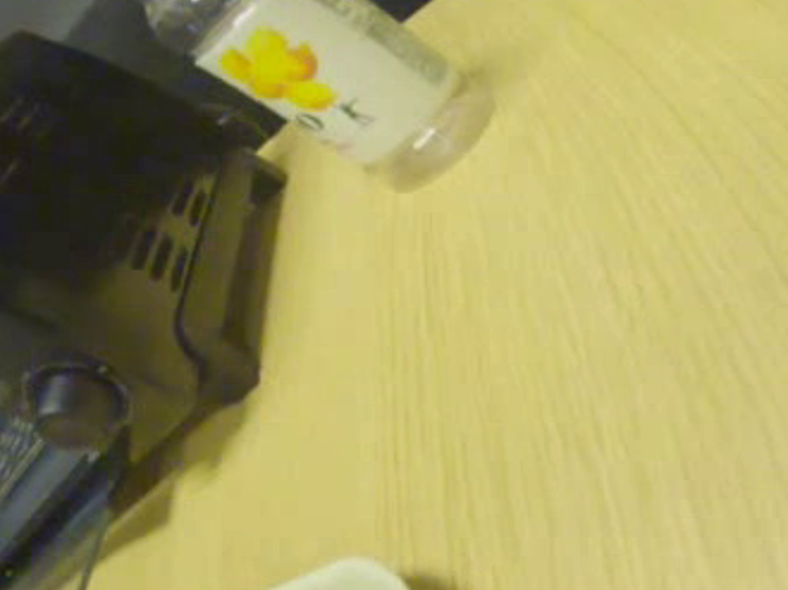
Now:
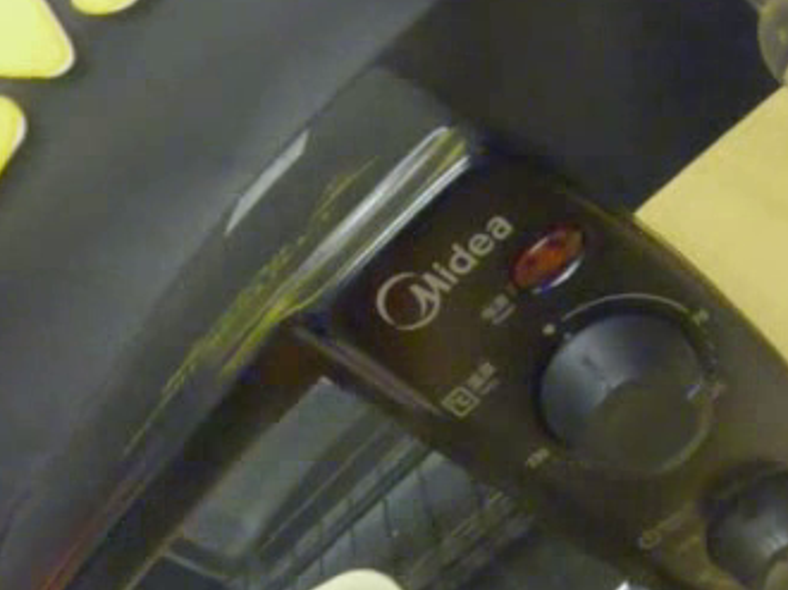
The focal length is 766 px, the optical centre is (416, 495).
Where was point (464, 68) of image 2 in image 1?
out of view
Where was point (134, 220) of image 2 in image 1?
out of view
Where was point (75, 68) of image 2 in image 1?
out of view
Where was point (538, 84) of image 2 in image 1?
out of view
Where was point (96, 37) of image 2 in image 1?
out of view
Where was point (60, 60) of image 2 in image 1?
out of view
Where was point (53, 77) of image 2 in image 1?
out of view
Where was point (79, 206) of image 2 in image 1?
out of view
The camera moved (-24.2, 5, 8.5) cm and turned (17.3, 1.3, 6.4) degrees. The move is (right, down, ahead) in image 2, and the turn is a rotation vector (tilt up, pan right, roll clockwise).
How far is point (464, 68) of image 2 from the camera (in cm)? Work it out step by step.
Same point in image 1: out of view, so can't triangulate
Depth ≈ 43.5 cm
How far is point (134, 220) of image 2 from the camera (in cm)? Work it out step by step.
Same point in image 1: out of view, so can't triangulate
Depth ≈ 48.3 cm
